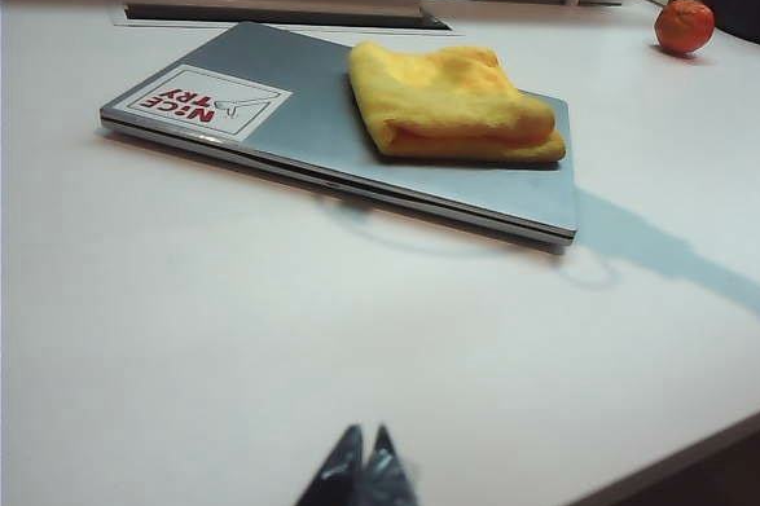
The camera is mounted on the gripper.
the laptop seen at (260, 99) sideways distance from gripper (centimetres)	left 11.8
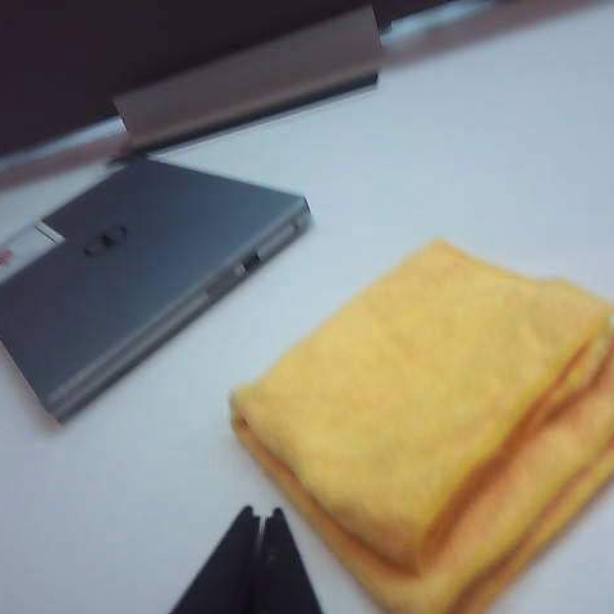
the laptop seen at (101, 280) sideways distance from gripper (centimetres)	left 16.7
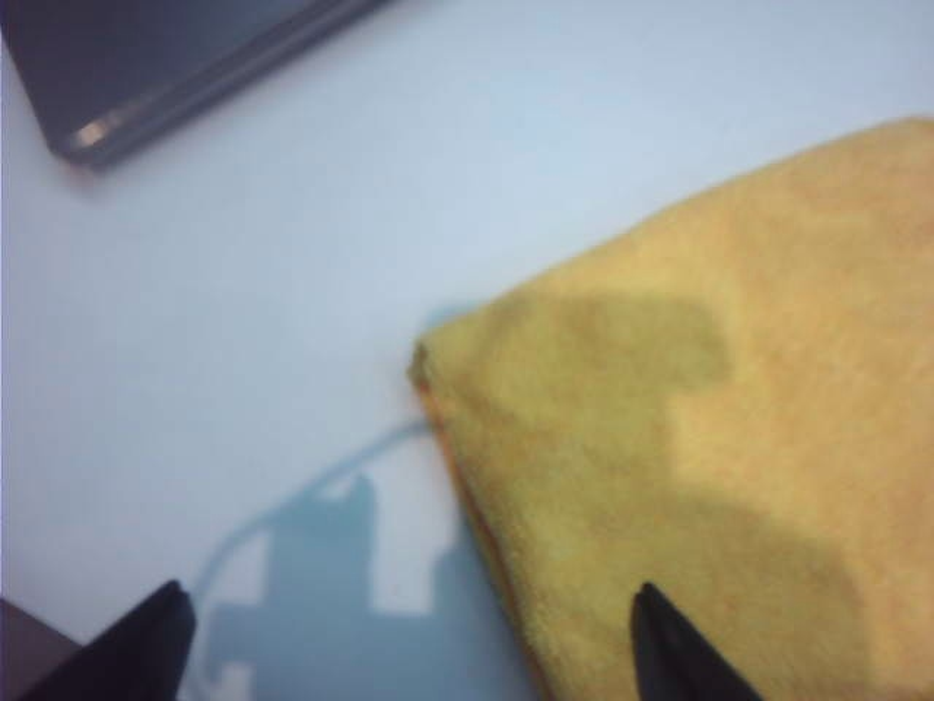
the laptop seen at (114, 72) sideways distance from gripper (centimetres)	left 11.1
